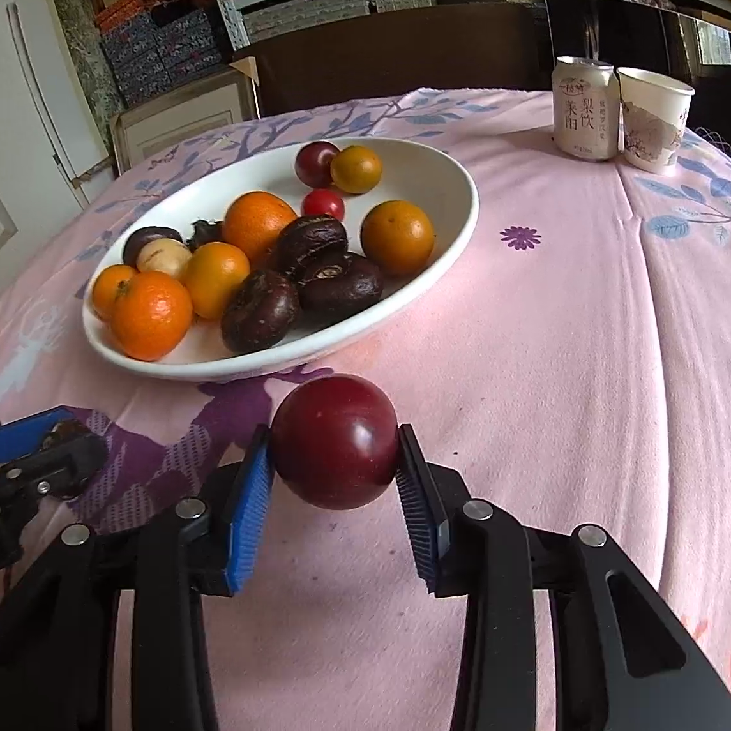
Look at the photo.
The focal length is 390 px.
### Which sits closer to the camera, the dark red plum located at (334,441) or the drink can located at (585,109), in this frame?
The closer one is the dark red plum.

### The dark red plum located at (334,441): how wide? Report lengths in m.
Close to 0.037 m.

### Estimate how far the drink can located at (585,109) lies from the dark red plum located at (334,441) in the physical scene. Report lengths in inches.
Somewhere around 12.9 in.

